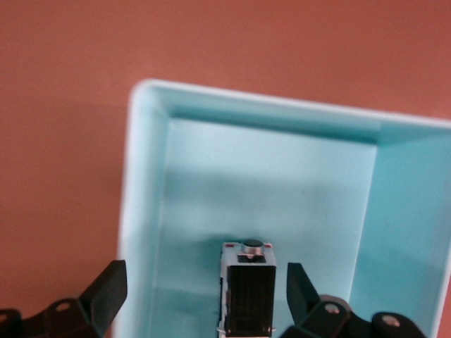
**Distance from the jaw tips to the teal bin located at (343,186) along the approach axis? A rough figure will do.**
13 cm

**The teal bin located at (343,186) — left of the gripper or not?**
No

